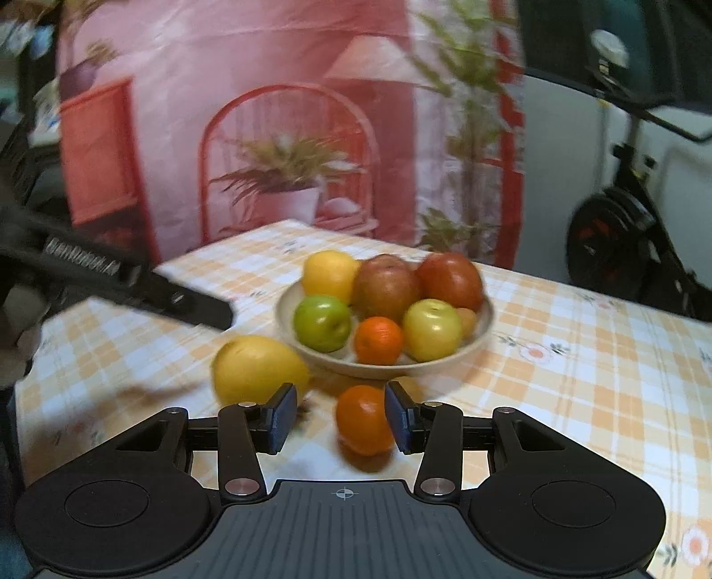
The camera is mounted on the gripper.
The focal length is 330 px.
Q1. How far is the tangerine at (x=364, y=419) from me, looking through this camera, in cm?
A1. 16.9 cm

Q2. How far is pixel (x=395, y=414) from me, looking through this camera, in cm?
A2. 11.1 cm

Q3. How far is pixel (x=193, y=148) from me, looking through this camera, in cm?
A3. 60.3 cm

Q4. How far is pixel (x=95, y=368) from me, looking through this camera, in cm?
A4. 26.0 cm

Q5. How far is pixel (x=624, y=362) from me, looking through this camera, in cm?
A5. 21.7 cm

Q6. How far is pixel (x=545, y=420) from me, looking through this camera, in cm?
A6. 18.5 cm

